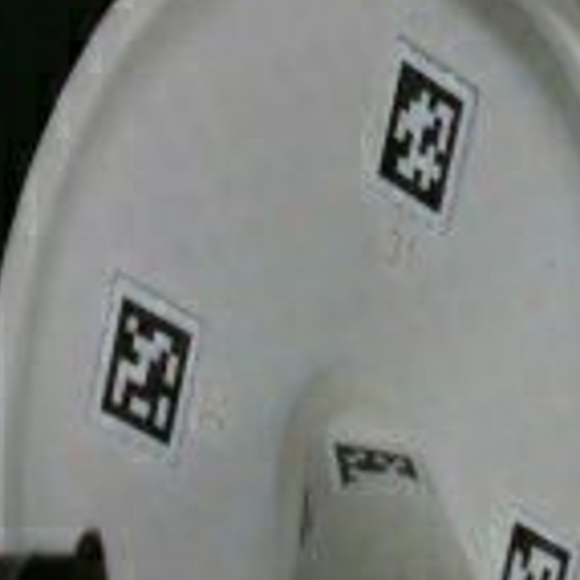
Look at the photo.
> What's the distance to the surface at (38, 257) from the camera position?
Approx. 6.9 in.
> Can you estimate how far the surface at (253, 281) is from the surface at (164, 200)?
Approx. 1.1 in.
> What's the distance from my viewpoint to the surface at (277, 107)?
Approx. 7.2 in.
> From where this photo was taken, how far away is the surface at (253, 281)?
Approx. 7.4 in.
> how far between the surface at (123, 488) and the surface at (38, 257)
Approx. 1.8 in.
